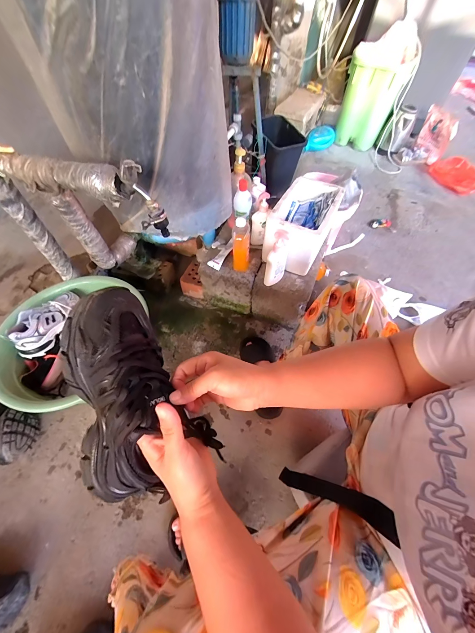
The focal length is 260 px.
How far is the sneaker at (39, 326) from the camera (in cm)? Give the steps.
Opposite edges: (7, 331), (77, 301)
True span across the line of sight ≈ 24.1 cm
Apparent span = √((77 − 7)² + (331 − 301)²) = 76 px
Depth = focal length × true span ÷ apparent span = 260 × 24.1 ÷ 76 = 82.4 cm
